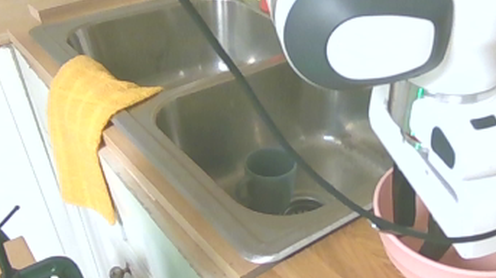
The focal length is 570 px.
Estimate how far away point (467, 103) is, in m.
0.416
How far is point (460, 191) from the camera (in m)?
0.414
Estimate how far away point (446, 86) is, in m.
0.409
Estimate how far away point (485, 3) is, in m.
0.368
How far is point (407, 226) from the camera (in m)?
0.597
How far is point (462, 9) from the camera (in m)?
0.370
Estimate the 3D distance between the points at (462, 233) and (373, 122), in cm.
17.5
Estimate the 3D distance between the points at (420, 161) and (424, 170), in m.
0.009
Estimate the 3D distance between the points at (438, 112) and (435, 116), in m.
0.005
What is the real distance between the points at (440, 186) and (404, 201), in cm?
11.4
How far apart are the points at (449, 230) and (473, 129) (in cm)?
9.3
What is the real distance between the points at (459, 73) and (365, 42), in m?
0.087
